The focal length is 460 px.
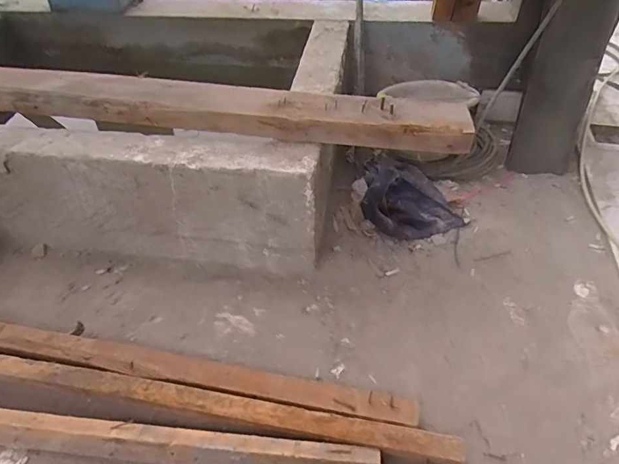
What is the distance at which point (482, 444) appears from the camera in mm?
794

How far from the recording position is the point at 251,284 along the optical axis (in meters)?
1.03

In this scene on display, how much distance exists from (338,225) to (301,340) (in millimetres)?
331

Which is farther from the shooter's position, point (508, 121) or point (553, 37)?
point (508, 121)

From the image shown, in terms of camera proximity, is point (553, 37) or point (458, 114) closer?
point (458, 114)

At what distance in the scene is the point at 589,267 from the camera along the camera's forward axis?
1072 mm

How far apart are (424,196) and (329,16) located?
0.61 m

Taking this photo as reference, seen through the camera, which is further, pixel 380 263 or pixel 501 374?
pixel 380 263

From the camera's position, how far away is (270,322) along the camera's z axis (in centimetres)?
96.6

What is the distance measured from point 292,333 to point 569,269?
0.65 metres

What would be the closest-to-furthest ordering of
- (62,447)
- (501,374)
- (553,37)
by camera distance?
(62,447) → (501,374) → (553,37)

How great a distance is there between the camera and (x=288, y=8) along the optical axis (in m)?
1.36

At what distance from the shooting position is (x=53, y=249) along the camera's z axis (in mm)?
1115

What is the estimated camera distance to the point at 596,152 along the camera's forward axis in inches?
53.29

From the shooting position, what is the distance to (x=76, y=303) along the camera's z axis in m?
1.00

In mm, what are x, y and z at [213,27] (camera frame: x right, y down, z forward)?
(-296, -627, 1381)

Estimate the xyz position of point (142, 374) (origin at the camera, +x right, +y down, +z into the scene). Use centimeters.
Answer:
(-31.7, 27.0, 84.3)

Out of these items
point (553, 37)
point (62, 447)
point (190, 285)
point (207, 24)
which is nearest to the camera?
point (62, 447)

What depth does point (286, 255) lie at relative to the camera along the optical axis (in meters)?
1.00

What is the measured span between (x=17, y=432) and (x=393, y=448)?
2.138 ft

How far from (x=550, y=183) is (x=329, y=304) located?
2.427 ft

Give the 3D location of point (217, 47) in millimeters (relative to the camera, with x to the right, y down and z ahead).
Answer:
(-286, -572, 1400)

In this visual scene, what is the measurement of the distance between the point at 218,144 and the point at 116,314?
0.44 m
